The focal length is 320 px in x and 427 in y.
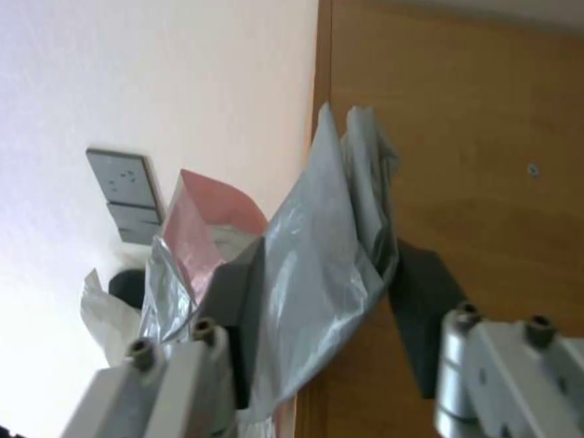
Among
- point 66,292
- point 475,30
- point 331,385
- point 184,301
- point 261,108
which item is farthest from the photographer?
point 66,292

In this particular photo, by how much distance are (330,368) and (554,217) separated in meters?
0.171

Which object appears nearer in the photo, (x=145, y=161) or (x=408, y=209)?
(x=408, y=209)

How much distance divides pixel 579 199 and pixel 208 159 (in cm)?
40.5

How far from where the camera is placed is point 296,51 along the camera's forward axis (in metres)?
0.354

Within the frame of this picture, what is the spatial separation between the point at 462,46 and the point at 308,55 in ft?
0.506

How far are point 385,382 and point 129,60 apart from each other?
0.381m

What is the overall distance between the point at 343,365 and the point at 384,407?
0.073 ft

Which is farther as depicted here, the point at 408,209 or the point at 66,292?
the point at 66,292

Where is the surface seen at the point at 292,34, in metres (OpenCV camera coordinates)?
(0.001, -0.148, 0.344)

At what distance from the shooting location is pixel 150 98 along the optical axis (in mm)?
407

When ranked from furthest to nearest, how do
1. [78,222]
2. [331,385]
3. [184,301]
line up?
[78,222]
[184,301]
[331,385]

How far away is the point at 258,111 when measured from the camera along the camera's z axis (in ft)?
1.332

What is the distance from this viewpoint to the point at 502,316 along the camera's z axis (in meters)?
0.166

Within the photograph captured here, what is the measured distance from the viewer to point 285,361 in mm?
130

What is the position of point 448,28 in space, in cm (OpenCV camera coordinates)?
(15.1, -13.7, 30.4)

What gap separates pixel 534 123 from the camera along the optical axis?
24.6 centimetres

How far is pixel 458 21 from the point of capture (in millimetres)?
311

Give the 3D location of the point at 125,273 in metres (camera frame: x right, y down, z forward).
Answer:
(-0.344, 0.084, 0.665)

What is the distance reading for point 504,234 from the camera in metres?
0.191

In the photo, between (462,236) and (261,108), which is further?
(261,108)

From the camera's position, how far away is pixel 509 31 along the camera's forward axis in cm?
31.3

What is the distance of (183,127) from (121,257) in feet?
1.053
